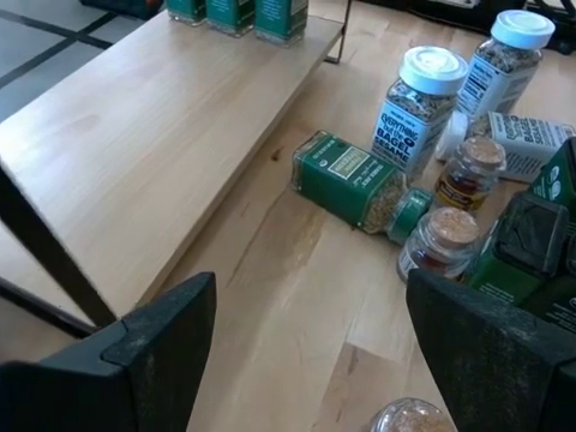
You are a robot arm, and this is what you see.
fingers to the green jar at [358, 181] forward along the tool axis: 184 millimetres
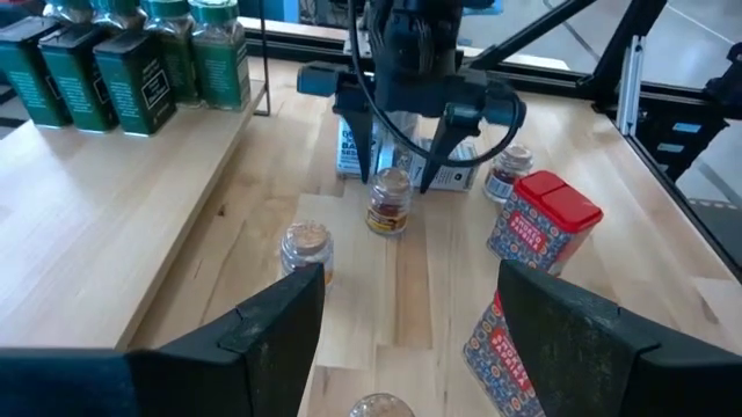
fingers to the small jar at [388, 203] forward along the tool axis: 223 millimetres
